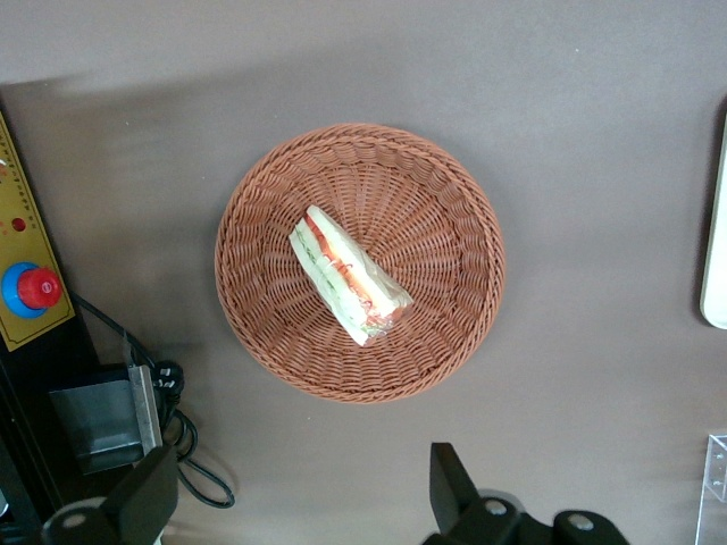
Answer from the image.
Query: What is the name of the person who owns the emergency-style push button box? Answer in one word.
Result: Unknown
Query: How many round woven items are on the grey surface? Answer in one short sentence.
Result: There is one round woven item on the surface.
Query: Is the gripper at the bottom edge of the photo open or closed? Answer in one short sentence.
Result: The gripper is open.
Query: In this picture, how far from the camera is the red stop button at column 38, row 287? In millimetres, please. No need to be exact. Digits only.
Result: 445
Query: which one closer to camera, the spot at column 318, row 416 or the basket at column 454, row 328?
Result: basket at column 454, row 328
